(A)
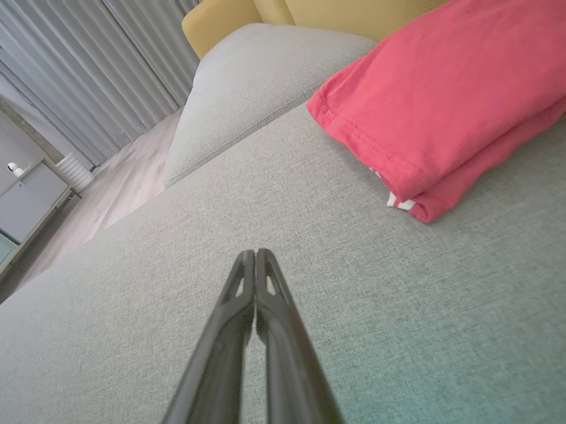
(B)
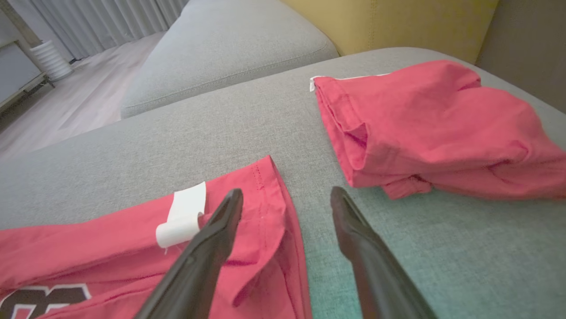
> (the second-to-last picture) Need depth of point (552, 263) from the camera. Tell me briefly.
Looks like 13.2 cm.
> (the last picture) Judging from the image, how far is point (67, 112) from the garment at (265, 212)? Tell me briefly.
Best guess: 217.9 cm.
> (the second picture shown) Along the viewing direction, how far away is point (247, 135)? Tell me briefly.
About 22.6 cm from the camera.
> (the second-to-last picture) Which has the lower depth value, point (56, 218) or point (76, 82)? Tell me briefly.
point (56, 218)
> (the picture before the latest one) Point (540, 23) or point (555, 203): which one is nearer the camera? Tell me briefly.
Point (555, 203), by the look of it.
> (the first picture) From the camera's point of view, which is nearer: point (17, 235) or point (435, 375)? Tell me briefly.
Pretty sure it's point (435, 375).
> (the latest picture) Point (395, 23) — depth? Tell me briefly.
40.5 cm from the camera.
